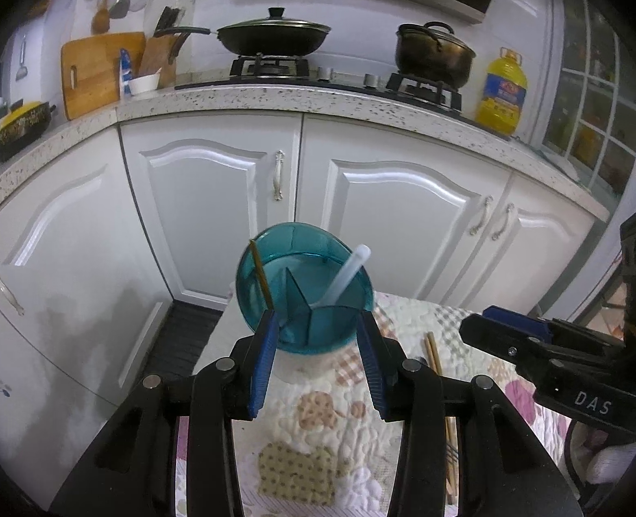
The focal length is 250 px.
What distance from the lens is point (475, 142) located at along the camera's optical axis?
0.35m

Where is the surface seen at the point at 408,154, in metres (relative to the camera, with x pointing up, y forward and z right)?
(0.190, 0.412, 0.167)

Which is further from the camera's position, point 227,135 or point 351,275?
point 227,135

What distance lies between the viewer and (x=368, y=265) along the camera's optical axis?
605 millimetres

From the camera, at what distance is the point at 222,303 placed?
78.6 cm

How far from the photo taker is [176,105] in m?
0.35

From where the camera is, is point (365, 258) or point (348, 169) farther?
point (348, 169)

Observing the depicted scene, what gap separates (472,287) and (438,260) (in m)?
0.18

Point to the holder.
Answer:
[303,294]

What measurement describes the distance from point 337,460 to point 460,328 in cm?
19.1

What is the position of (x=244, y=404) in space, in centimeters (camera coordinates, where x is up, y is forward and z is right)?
(-4.5, 6.5, -2.2)

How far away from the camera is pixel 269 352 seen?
0.317ft

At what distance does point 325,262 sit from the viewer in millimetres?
260

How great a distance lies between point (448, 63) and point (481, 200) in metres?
0.36

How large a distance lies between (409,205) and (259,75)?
19.60 inches

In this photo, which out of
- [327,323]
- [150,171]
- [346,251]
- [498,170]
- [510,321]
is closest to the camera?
[510,321]

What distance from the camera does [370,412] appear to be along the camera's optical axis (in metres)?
0.24

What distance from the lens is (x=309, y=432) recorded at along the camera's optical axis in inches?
8.65
